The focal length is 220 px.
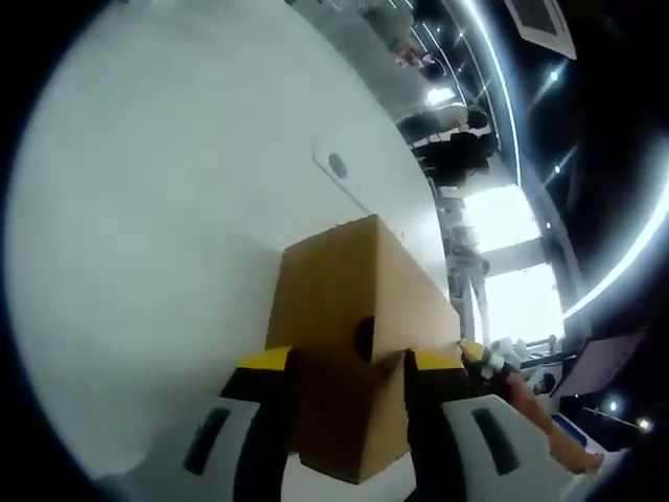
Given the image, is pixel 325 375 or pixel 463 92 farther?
pixel 463 92

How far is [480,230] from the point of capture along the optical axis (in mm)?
4175

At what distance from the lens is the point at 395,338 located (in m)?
0.114

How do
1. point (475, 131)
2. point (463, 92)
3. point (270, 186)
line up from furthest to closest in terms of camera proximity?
point (463, 92) → point (475, 131) → point (270, 186)

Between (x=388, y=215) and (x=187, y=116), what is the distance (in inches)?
14.20

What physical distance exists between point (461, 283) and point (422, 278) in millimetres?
2309

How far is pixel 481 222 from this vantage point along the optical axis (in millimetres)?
4187

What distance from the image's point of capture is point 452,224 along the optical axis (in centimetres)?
322.6

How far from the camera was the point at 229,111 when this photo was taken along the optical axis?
0.159 meters

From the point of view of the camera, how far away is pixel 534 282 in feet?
10.766

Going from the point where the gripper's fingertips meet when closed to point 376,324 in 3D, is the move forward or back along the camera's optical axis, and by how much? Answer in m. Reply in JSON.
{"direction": "back", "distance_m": 0.023}

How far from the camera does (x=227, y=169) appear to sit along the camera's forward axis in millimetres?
153

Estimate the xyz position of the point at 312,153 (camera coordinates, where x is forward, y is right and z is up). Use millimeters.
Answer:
(255, -42, 127)

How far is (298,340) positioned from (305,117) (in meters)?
0.281

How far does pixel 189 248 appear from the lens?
0.389 feet

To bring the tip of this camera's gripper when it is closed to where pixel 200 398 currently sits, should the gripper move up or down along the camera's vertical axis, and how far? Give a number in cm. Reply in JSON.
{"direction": "down", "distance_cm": 4.1}

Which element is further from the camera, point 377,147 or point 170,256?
point 377,147

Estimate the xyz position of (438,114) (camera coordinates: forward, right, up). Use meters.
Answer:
(2.037, 1.085, 1.632)

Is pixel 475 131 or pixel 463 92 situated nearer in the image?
pixel 475 131

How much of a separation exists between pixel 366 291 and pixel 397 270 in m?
0.034

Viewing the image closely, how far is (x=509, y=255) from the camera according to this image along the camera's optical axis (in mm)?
3783

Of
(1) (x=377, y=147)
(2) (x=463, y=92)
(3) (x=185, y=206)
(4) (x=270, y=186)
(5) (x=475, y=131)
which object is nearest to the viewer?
(3) (x=185, y=206)

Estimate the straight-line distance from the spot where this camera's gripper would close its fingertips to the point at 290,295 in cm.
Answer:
4.8

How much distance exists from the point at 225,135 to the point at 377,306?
18.6 centimetres

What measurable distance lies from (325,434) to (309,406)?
0.018 m

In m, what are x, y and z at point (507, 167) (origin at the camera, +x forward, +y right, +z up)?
(4.022, 3.962, 2.113)

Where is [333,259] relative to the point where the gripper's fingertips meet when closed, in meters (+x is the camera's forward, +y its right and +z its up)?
(0.010, -0.005, 0.047)
